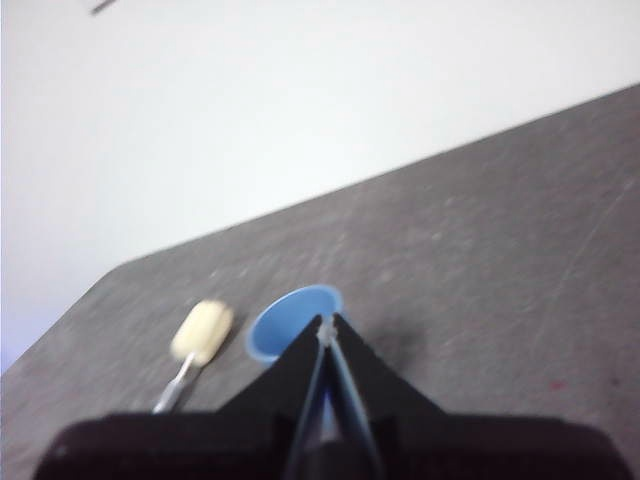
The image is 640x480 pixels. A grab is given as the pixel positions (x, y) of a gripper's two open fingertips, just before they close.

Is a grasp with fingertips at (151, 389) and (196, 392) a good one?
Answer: No

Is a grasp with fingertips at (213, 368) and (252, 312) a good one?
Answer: No

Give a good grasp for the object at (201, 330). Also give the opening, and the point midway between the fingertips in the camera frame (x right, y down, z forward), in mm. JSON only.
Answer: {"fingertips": [[191, 366], [234, 312]], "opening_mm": 88, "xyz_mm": [-140, 123, 558]}

